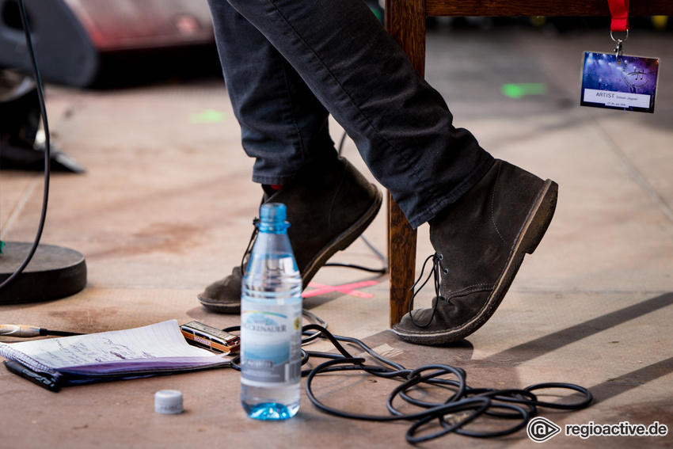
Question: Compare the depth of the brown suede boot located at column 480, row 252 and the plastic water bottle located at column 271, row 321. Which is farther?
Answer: It's the brown suede boot.

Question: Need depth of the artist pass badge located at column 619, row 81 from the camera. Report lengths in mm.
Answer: Looks like 1400 mm.

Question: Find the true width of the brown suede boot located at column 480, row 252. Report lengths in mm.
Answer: Best guess: 119 mm.

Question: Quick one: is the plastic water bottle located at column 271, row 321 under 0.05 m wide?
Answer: nope

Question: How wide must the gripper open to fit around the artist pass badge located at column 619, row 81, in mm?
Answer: Probably around 92 mm.

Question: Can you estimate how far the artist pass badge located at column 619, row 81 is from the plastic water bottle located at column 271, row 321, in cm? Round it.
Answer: Roughly 56 cm.

